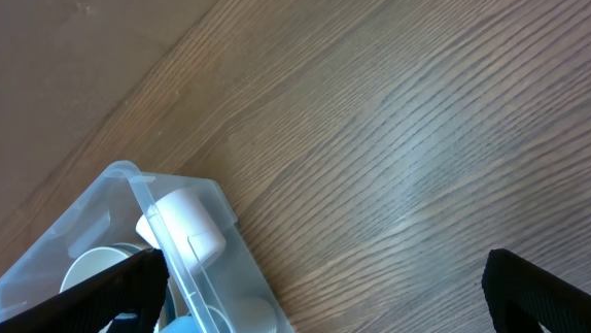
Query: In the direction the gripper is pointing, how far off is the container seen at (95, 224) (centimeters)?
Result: 24.0 centimetres
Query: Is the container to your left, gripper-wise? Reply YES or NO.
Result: YES
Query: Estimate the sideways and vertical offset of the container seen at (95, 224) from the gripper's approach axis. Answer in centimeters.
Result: 26.4 centimetres left; 17.2 centimetres down
